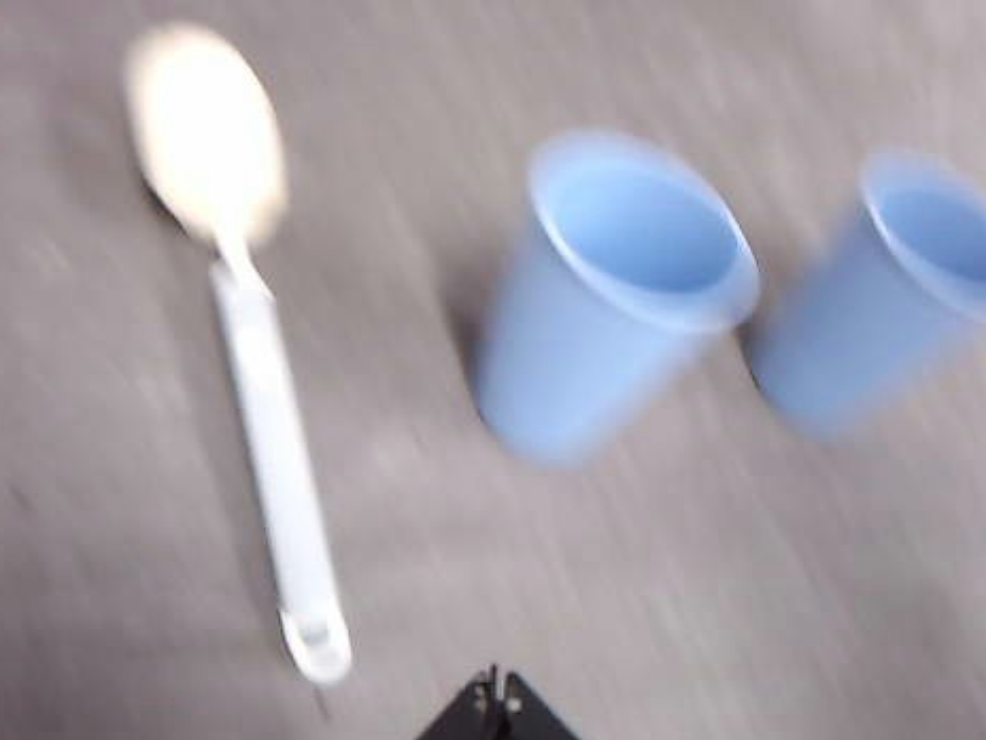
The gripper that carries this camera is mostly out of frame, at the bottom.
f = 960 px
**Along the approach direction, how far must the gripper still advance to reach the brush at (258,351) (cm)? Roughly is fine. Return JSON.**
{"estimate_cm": 25}

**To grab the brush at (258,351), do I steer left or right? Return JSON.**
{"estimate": "left"}

